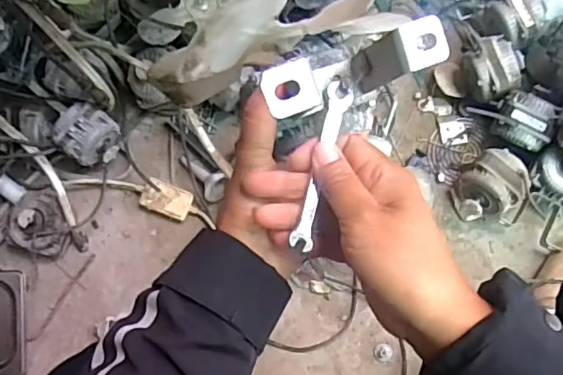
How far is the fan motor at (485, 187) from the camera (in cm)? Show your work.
Edges: (450, 187), (530, 187)
Actual size ≈ 11.7 cm
Size in pixels = 530 − 450 = 80 px
Focal length ≈ 560 px
Depth = focal length × actual size ÷ size in pixels = 560 × 11.7 ÷ 80 = 81.9 cm
